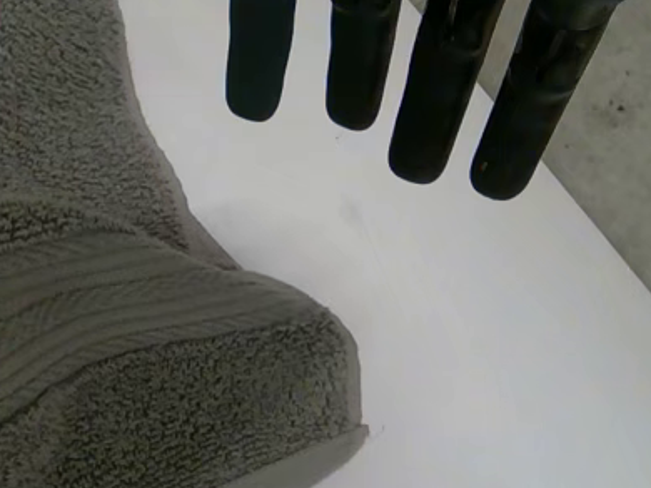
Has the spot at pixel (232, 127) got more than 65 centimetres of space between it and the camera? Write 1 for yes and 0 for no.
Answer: 0
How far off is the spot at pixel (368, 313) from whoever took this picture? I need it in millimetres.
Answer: 336 millimetres
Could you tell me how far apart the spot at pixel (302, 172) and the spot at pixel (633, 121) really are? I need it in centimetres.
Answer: 37.4 centimetres
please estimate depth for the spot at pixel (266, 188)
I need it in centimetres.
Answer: 34.6 centimetres
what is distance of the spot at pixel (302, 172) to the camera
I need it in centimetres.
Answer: 37.4 centimetres
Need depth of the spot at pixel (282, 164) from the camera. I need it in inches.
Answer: 14.5 inches
